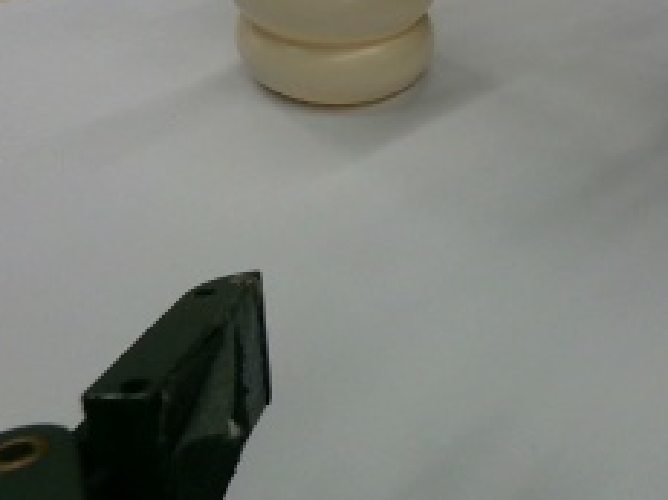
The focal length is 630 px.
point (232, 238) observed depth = 25.7 centimeters.
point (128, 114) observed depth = 32.4 centimeters.
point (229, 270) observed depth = 24.5 centimeters.
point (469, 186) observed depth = 27.7 centimeters.
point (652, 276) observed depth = 23.3 centimeters.
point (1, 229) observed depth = 26.6 centimeters.
